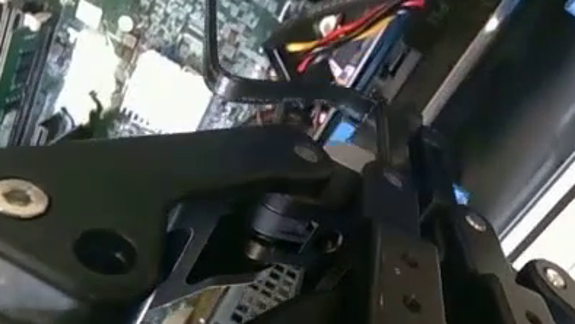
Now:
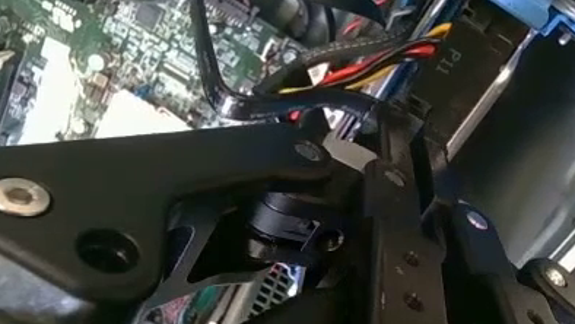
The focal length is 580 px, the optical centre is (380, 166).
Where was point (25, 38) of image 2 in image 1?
[61, 1]
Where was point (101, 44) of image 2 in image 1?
[130, 6]
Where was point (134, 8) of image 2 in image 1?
out of view
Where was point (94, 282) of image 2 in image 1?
on the gripper
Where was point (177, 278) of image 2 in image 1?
on the gripper
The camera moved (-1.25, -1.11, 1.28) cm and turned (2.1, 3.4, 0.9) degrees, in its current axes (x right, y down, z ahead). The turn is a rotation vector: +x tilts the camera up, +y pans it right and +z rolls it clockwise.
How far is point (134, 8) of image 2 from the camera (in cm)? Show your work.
Match in image 1: out of view, so can't triangulate
Depth ≈ 29.2 cm
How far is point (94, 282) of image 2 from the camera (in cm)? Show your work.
Match in image 1: it moves with the camera, so can't triangulate
Depth ≈ 6.7 cm
